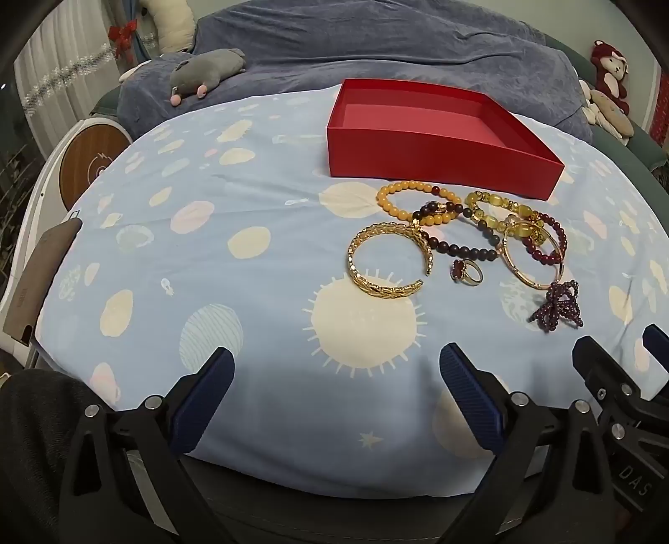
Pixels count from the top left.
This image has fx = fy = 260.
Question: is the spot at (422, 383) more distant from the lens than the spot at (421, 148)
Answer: No

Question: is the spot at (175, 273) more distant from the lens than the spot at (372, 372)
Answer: Yes

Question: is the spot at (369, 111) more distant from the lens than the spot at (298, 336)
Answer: Yes

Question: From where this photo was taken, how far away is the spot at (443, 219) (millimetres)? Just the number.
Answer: 188

